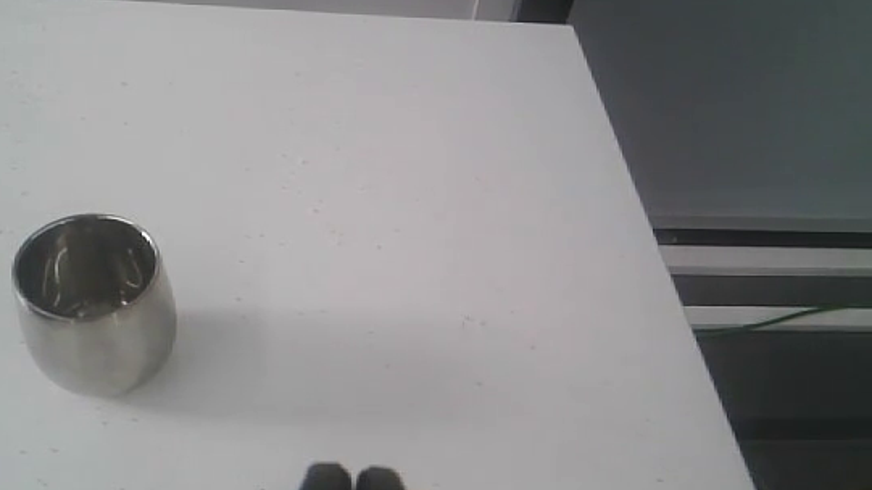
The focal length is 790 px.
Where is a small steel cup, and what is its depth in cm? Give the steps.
Location: (89, 276)
Edges: (73, 216), (117, 394)
Size in pixels = √((117 - 73)² + (394 - 216)²) = 183 px
True size ≈ 9.2 cm
Distance = focal length × true size / size in pixels = 790 × 9.2 / 183 = 39.7 cm
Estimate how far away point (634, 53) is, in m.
1.073
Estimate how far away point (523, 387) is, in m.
0.447
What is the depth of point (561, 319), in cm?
48.0
